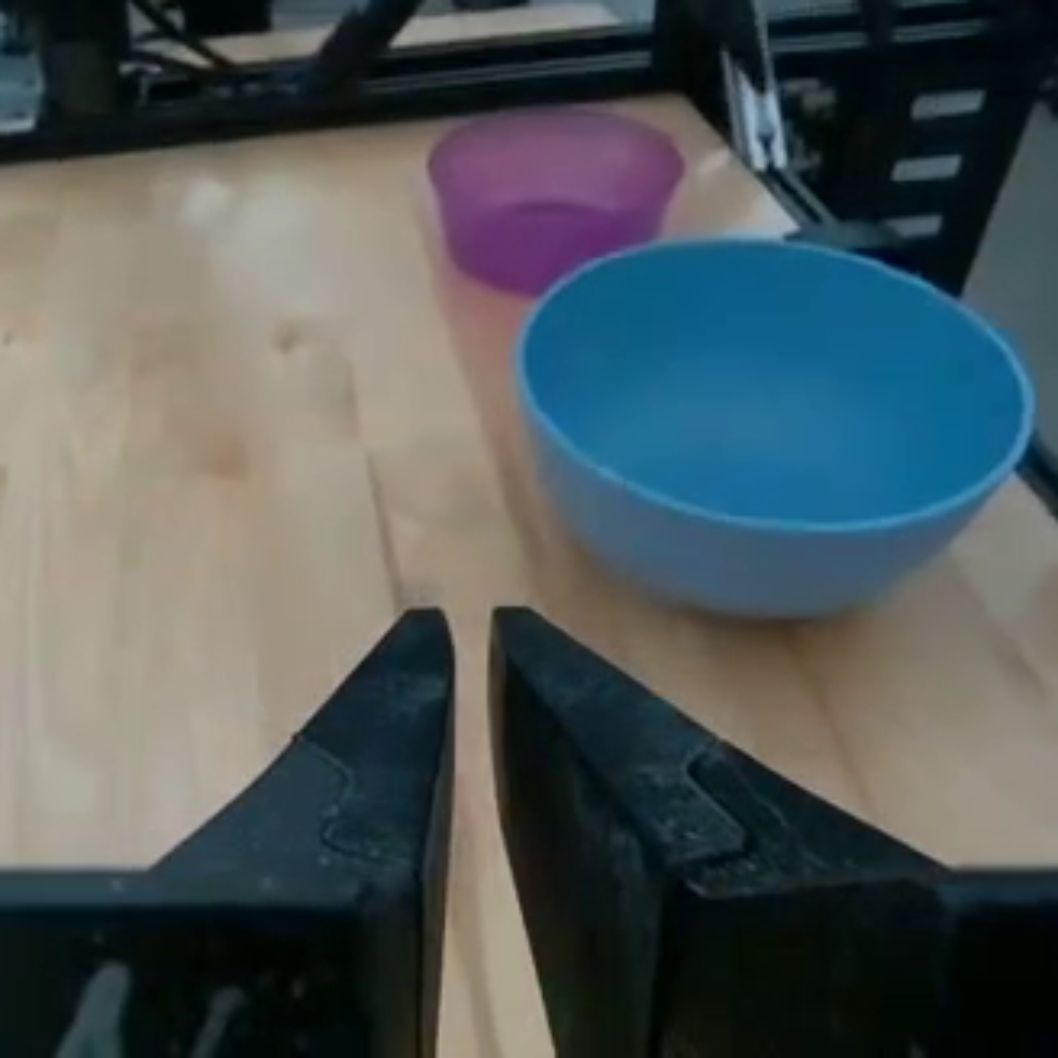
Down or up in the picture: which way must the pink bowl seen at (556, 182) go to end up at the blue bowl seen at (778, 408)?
Down.

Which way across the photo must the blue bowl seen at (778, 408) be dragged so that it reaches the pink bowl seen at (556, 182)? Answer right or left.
Left.

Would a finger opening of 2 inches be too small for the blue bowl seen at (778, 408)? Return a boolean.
True

